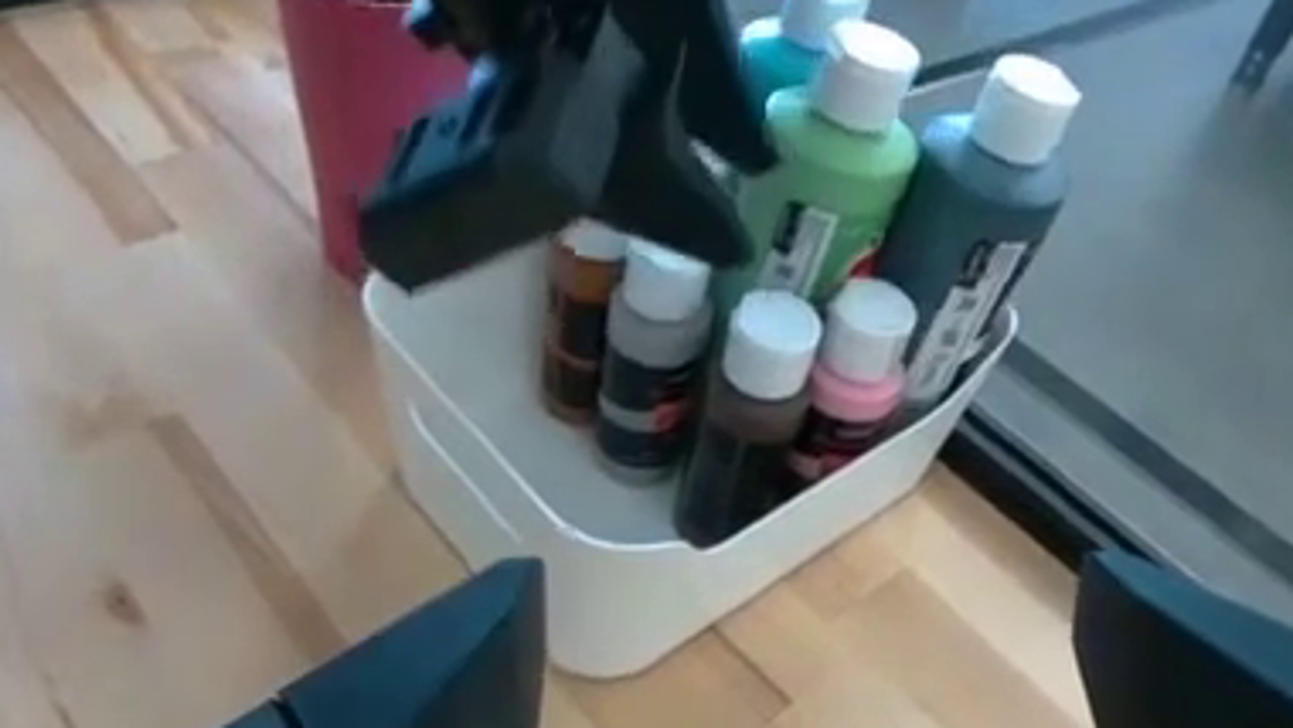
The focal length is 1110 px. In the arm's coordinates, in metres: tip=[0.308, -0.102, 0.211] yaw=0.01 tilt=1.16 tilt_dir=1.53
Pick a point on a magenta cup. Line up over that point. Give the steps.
Magenta cup: at (386, 73)
Going straight down, the gripper lands: below the picture
Error right in the picture ~ -0.120 m
Error up in the picture ~ 0.297 m
Picture right, in the arm's axes = (cos(yaw), sin(yaw)) = (cos(0.01), sin(0.01)) = (1.000, 0.010)
Picture up, in the arm's axes = (-sin(yaw), cos(yaw)) = (-0.010, 1.000)
Move = error right * picture right + error up * picture up = -0.120 * (1.000, 0.010) + 0.297 * (-0.010, 1.000) = (-0.123, 0.296) m
New position = tip + move = (0.308, -0.102) + (-0.123, 0.296) = (0.185, 0.194) m
Distance to move = sqrt((-0.123)**2 + 0.296**2) = 0.321 m
Lined up before moving (within 0.02 m)? 0.321 >= 0.02, so no
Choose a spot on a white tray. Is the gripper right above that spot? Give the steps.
White tray: at (668, 556)
Going straight down, the gripper lands: below the picture
Error right in the picture ~ -0.010 m
Error up in the picture ~ 0.123 m
Picture right, in the arm's axes = (cos(yaw), sin(yaw)) = (cos(0.01), sin(0.01)) = (1.000, 0.010)
Picture up, in the arm's axes = (-sin(yaw), cos(yaw)) = (-0.010, 1.000)
Move = error right * picture right + error up * picture up = -0.010 * (1.000, 0.010) + 0.123 * (-0.010, 1.000) = (-0.011, 0.123) m
New position = tip + move = (0.308, -0.102) + (-0.011, 0.123) = (0.297, 0.021) m
Distance to move = sqrt((-0.011)**2 + 0.123**2) = 0.123 m
Lined up (within 0.02 m)? 0.123 >= 0.02, so no
